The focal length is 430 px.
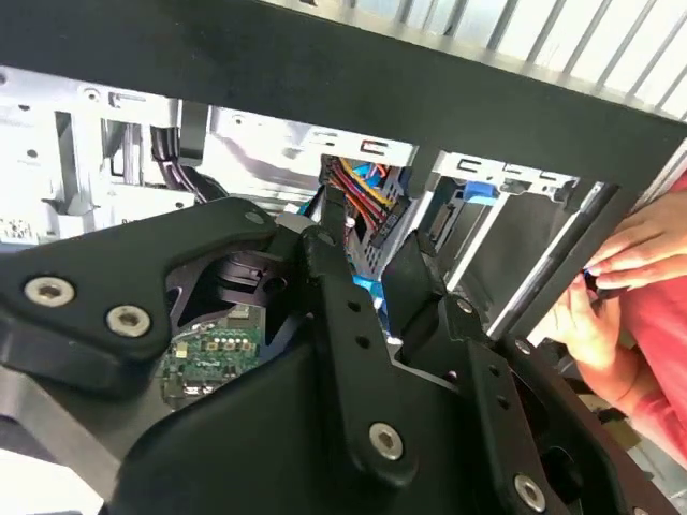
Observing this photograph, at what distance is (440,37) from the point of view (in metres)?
0.17

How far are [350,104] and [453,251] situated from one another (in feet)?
0.40

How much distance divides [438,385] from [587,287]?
20.01 inches

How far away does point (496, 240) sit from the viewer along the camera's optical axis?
0.31 meters

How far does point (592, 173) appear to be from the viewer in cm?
20.3

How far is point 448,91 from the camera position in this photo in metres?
0.16

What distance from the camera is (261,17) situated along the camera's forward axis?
0.13 m

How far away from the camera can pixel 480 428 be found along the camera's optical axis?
7.9 centimetres

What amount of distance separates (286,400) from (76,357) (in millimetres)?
33

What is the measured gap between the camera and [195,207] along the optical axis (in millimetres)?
106

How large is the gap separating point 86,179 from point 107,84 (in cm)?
4.7

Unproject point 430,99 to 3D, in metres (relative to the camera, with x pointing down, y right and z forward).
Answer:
(-0.059, 0.034, 0.163)

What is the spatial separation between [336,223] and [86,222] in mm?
109

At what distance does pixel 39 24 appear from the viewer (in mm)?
121

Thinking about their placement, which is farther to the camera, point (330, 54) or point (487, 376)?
point (330, 54)

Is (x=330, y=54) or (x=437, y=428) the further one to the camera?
(x=330, y=54)

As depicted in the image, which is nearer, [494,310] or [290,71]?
[290,71]

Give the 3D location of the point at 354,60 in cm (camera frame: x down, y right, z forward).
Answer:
(-6.7, 0.4, 14.7)

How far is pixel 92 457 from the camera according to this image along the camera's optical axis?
61 millimetres

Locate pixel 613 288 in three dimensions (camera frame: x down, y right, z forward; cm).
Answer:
(3.9, 31.6, 49.0)

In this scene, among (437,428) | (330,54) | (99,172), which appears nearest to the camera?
(437,428)

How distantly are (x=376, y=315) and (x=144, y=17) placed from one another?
0.369 ft

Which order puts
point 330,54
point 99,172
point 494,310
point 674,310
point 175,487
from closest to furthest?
point 175,487 < point 330,54 < point 99,172 < point 494,310 < point 674,310
